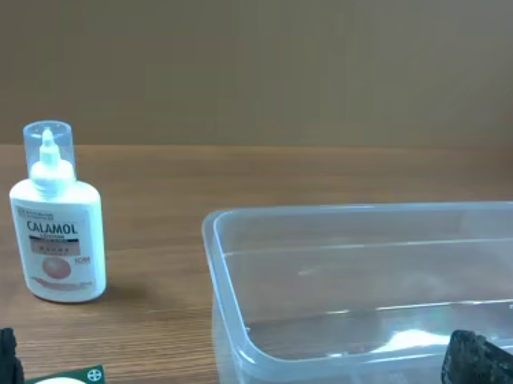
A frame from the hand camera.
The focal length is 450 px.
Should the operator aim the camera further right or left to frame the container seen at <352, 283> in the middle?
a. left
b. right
b.
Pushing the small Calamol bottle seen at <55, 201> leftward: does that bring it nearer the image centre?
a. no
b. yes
a.
